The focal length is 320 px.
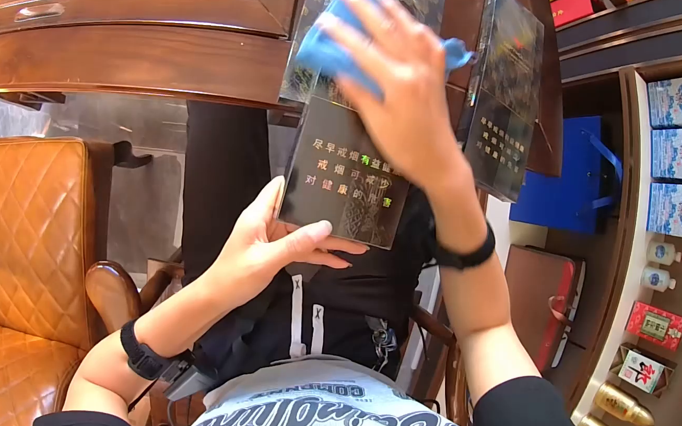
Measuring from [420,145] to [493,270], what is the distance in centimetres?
14.9

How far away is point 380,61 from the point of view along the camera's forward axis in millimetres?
213

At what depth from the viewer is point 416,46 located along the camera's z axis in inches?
8.86

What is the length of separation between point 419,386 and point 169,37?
1385 mm

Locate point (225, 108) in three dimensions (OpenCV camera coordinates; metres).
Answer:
(-0.147, -0.135, 0.381)

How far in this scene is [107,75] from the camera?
228 mm

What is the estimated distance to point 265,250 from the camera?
0.237 metres

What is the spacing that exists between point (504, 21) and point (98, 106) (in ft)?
3.681

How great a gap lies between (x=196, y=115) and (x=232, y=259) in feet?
0.769

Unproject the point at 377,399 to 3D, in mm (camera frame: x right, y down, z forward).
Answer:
(38, 175, 264)

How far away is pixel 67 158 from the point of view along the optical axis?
0.413m

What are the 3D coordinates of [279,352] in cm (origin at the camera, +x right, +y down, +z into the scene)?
(-7.0, 16.7, 35.2)

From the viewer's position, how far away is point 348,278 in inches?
19.93

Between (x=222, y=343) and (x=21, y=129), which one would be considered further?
(x=21, y=129)

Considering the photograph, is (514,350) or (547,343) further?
(547,343)

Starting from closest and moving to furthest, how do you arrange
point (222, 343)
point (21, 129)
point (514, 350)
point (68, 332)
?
point (514, 350), point (222, 343), point (68, 332), point (21, 129)

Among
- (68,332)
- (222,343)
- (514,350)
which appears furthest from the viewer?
(68,332)

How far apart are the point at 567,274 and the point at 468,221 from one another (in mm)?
836

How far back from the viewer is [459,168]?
0.250 meters

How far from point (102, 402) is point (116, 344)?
65 mm

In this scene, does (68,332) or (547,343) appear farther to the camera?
(547,343)

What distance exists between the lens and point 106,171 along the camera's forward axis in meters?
0.514

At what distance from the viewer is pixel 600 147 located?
2.121ft
